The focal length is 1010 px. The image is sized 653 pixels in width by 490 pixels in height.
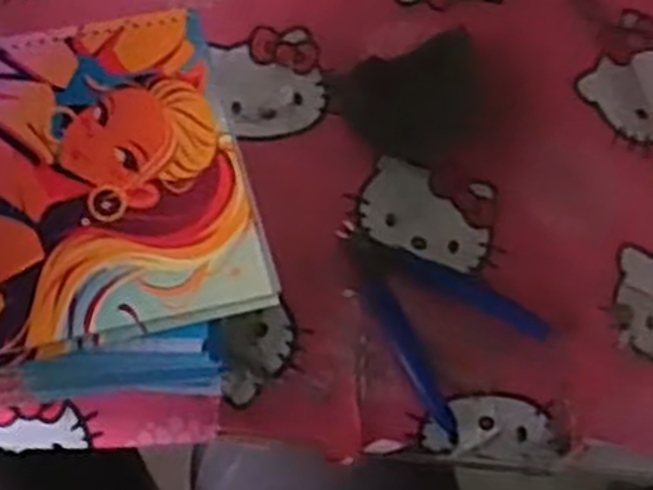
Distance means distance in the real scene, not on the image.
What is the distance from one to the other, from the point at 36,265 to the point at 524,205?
308mm

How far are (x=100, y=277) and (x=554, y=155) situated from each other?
31.5cm

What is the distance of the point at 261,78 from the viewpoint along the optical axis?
0.61 m

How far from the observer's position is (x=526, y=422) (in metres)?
0.57

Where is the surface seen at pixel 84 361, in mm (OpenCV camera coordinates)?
(-106, 51, 435)

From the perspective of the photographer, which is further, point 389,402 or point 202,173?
point 389,402

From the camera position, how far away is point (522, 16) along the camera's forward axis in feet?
2.14

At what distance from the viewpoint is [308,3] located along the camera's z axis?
2.043ft

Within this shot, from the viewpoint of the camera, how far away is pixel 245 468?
0.60 metres

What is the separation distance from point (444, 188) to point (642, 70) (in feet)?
0.50

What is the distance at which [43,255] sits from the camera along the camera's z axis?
42.5 centimetres

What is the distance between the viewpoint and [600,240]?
61.3 centimetres

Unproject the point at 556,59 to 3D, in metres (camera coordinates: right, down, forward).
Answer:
(0.140, -0.116, 0.644)

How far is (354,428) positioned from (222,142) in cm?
18.5

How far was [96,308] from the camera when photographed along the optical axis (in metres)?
0.42

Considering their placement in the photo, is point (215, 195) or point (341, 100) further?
point (341, 100)

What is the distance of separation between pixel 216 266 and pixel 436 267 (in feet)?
0.62

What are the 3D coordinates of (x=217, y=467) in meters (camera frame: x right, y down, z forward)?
(-0.066, 0.134, 0.612)

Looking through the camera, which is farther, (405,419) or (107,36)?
(405,419)

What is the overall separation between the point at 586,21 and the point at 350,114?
0.17m

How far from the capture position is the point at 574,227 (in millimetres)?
615
